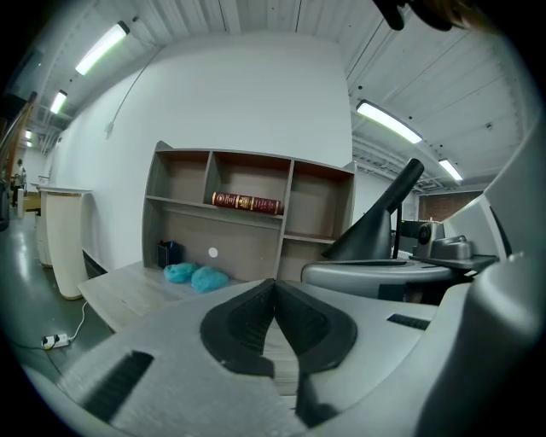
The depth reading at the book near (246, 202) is 0.391 m.
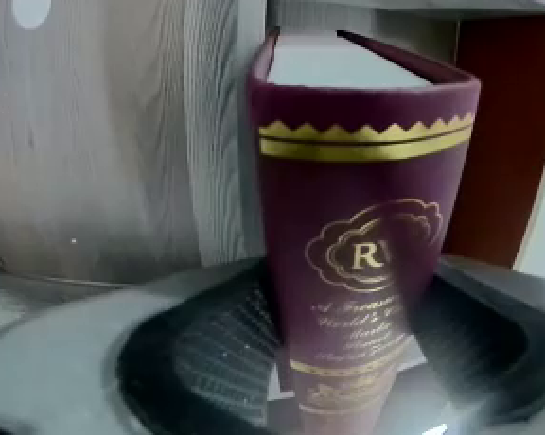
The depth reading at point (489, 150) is 0.204 m.
